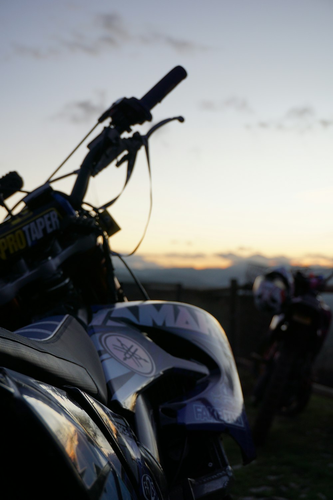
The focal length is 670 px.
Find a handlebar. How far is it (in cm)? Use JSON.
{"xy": [120, 125], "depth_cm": 167.5}
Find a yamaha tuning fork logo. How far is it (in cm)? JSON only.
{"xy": [129, 353], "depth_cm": 138.1}
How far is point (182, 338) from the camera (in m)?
1.496
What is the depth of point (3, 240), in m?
1.489
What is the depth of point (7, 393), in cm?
94.2
